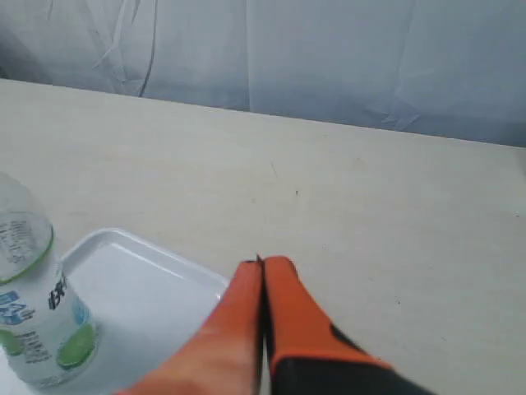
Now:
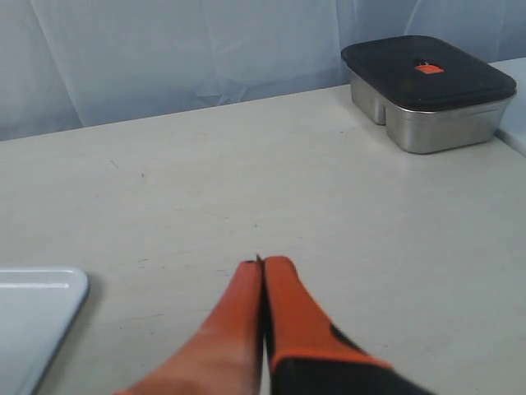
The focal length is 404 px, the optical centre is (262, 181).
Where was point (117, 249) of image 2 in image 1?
hidden
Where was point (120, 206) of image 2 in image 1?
[273, 220]
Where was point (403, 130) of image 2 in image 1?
out of view
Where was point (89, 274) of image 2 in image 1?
hidden
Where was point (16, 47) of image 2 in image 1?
[218, 22]
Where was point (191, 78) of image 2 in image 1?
[366, 91]
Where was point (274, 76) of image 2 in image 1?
[454, 113]
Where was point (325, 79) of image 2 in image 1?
[512, 131]
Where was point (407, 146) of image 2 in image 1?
out of view
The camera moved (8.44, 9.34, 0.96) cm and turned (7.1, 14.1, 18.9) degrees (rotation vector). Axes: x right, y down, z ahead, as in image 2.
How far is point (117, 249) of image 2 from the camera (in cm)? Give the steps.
Match in image 1: hidden, so can't triangulate
Depth ≈ 41.0 cm
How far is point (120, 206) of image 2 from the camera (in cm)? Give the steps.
Match in image 1: (273, 220)
Lens distortion: small
With the camera's turn undone = (273, 220) rotated by (-7.1, -14.1, -18.9) degrees = (194, 283)
Parallax in y = 283 − 206 = 77 px
Pixels from centre = 283 − 181 = 102 px
Depth = (focal length × move down − pixels from centre × move ahead) / parallax = (404 × 9.34 − 102 × 0.96) / 77 = (3773.36 − 97.92) / 77 = 3675.44 / 77 = 47.7 cm
